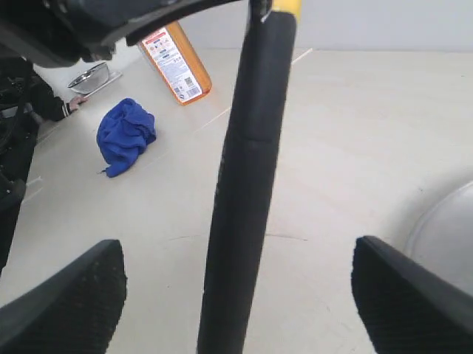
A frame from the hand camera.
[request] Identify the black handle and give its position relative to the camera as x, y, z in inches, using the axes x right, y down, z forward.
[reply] (0.1, 0.4, 4.4)
